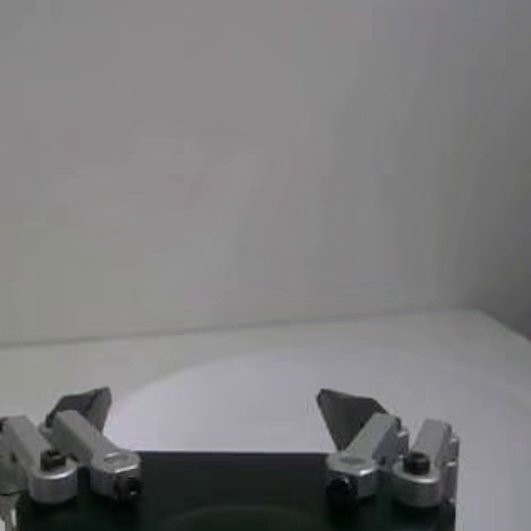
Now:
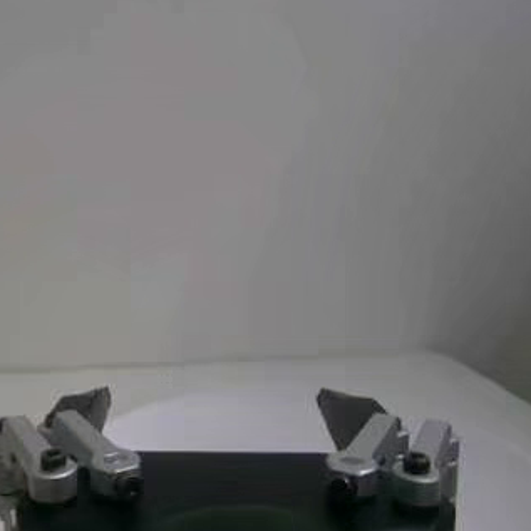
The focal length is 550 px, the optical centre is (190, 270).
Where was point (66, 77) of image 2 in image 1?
[91, 61]
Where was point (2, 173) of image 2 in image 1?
[38, 158]
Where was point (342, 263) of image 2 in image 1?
[371, 226]
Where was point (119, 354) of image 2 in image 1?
[158, 323]
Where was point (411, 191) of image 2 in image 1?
[439, 150]
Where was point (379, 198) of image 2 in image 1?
[406, 159]
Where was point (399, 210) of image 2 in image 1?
[427, 170]
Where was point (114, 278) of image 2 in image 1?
[149, 252]
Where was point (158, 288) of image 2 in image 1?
[191, 260]
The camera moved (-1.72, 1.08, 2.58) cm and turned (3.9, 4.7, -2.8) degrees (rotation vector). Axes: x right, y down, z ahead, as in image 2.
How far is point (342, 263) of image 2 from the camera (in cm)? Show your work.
Same point in image 1: (371, 226)
Lens distortion: small
Corrected for the turn = (371, 226) rotated by (-3.9, -4.7, 2.8) degrees = (323, 272)
Disparity in x = 323 - 342 = -19 px
Pixels from centre = 323 - 190 = 133 px
Depth = (focal length * move right - pixels from centre * move ahead) / disparity = (550 * (-1.72) - 133 * 2.58) / (-19) = (-946 - 343.14) / (-19) = -1289.14 / (-19) = 67.8 cm
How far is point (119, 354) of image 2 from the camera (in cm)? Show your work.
Same point in image 1: (158, 323)
Lens distortion: small
Corrected for the turn = (158, 323) rotated by (-3.9, -4.7, 2.8) degrees = (108, 359)
Disparity in x = 108 - 119 = -11 px
Pixels from centre = 108 - 190 = -82 px
Depth = (focal length * move right - pixels from centre * move ahead) / disparity = (550 * (-1.72) - (-82) * 2.58) / (-11) = (-946 - (-211.56)) / (-11) = -734.44 / (-11) = 66.8 cm
